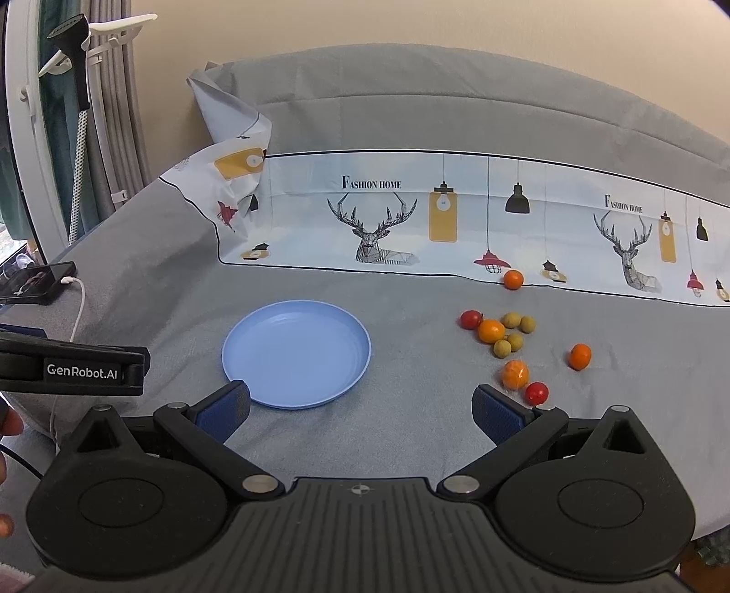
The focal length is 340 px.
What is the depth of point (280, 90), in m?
0.628
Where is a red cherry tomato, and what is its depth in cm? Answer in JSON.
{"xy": [470, 319], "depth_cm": 49.6}
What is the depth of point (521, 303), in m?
0.549
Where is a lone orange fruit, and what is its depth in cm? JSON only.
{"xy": [581, 356], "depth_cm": 41.4}
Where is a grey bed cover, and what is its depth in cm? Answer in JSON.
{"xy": [411, 429], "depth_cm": 36.4}
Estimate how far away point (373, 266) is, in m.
0.642
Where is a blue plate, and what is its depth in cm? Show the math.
Location: (296, 354)
Edge pixels: (221, 355), (371, 355)
Apparent span = 371 − 221 = 150 px
Actual span ≈ 19.7 cm
Distance = focal length × actual span / apparent span = 340 × 19.7 / 150 = 44.7 cm
